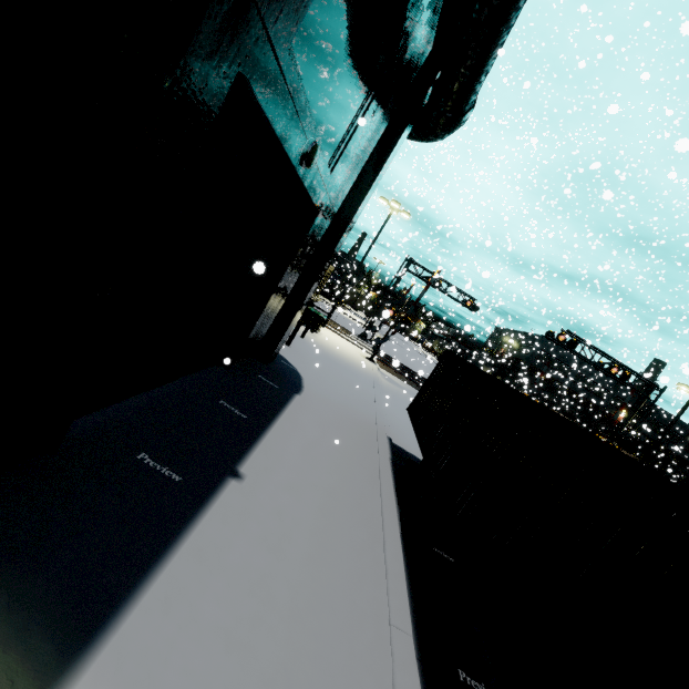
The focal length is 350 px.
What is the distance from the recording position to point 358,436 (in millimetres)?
9756

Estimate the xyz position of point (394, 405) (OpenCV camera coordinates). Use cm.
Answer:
(242, 298, 1709)

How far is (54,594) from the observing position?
2808mm

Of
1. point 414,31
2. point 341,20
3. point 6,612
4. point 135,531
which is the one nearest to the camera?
point 6,612

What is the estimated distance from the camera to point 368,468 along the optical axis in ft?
27.2

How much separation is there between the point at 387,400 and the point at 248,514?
12.9 meters

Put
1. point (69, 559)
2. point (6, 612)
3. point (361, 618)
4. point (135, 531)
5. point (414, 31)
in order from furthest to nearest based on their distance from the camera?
point (414, 31), point (361, 618), point (135, 531), point (69, 559), point (6, 612)

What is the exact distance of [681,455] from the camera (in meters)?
65.9

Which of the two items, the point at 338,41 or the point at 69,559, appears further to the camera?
the point at 338,41

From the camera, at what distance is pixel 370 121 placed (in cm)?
816

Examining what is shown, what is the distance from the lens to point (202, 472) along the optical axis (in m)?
5.03

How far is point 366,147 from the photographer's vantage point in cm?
917

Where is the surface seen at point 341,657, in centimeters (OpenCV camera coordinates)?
(-3, 325, 368)

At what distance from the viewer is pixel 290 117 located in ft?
15.4

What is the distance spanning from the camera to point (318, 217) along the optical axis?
878 centimetres

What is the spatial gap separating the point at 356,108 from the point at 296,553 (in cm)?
799

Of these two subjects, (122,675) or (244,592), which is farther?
(244,592)

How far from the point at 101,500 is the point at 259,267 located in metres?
3.34

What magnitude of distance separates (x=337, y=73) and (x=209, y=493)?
6475 mm

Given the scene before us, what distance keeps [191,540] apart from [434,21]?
11.4 meters

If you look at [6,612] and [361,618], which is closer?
[6,612]

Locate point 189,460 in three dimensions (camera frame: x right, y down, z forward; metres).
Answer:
(-2.23, 1.67, 5.10)

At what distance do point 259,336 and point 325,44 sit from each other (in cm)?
704
